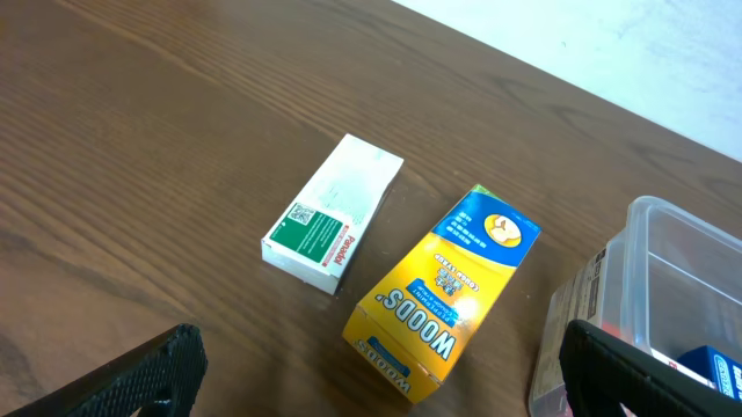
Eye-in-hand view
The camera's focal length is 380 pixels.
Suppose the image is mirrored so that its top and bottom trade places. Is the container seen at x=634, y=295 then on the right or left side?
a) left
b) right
b
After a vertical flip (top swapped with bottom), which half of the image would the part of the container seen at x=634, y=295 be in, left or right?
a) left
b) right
b
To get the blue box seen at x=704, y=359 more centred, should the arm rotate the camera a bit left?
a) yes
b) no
b
